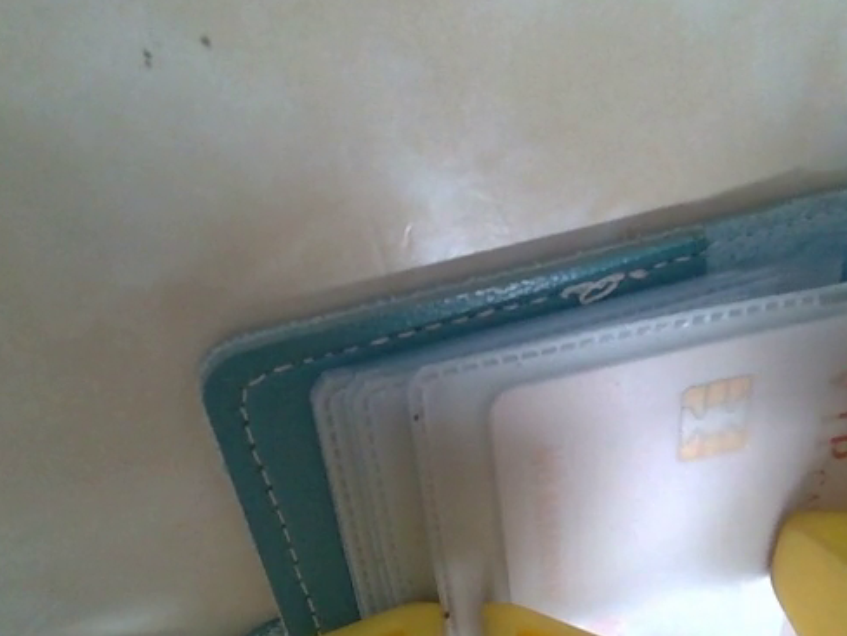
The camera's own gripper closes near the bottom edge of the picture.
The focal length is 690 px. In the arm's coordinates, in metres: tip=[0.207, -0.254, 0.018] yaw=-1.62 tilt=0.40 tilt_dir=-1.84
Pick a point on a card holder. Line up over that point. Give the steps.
Card holder: at (268, 431)
Spot straight below the gripper: (461, 634)
Error right in the picture ≈ -0.020 m
Error up in the picture ≈ 0.037 m
Picture right, in the arm's axes = (cos(yaw), sin(yaw)) = (cos(-1.62), sin(-1.62)) = (-0.049, -0.999)
Picture up, in the arm's axes = (-sin(yaw), cos(yaw)) = (0.999, -0.049)
Move = error right × picture right + error up × picture up = -0.020 × (-0.049, -0.999) + 0.037 × (0.999, -0.049) = (0.038, 0.018) m
New position = tip + move = (0.207, -0.254) + (0.038, 0.018) = (0.245, -0.236) m
Length of the move = √(0.038² + 0.018²) = 0.042 m
Lined up before the move (within 0.02 m)? 0.042 ≥ 0.02, so no
